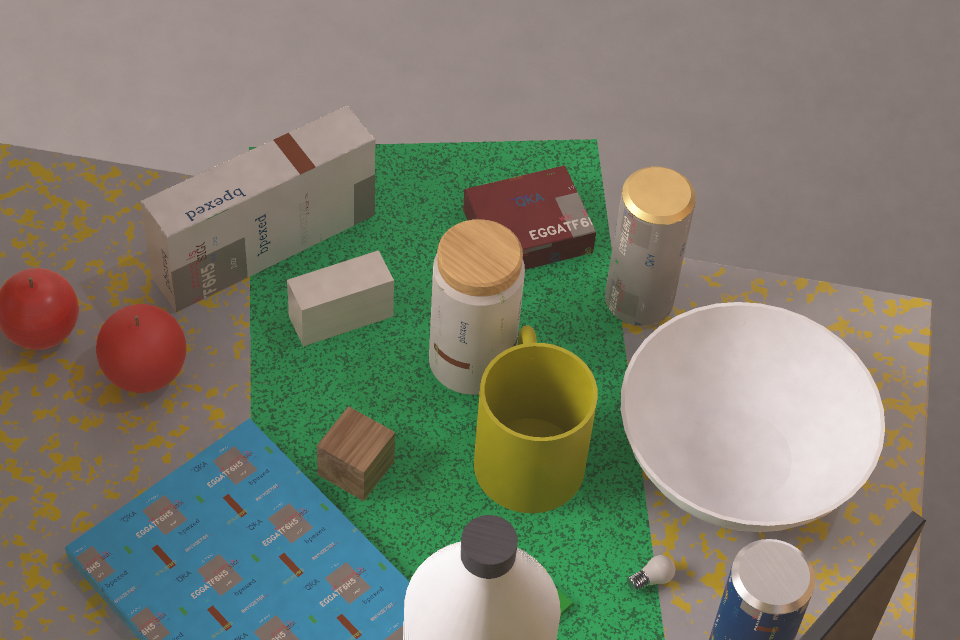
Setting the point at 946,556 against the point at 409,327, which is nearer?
the point at 409,327

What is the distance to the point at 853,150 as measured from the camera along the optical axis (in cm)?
262.6

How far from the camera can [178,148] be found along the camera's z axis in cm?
257.4

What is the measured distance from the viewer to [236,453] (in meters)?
1.435

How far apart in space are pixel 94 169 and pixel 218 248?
16.8cm

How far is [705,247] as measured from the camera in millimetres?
2522

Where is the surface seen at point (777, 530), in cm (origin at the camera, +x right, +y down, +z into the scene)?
(20.5, 14.5, 138.9)

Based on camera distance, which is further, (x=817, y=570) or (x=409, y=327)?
(x=409, y=327)

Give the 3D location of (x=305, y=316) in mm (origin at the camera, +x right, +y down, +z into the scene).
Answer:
(-128, -3, 1481)

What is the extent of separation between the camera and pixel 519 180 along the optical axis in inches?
62.10

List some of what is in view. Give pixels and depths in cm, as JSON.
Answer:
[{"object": "bowl", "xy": [752, 416], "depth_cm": 148.9}, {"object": "can", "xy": [649, 245], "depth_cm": 144.9}]

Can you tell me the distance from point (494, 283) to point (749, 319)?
21.2 cm

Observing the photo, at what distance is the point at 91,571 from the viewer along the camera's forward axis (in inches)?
54.15

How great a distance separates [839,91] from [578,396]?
1.373 meters

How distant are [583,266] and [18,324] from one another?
1.413ft

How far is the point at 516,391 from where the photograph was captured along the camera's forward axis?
1.446 metres

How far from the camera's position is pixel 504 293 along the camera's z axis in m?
1.398

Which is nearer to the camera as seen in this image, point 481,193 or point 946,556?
point 481,193
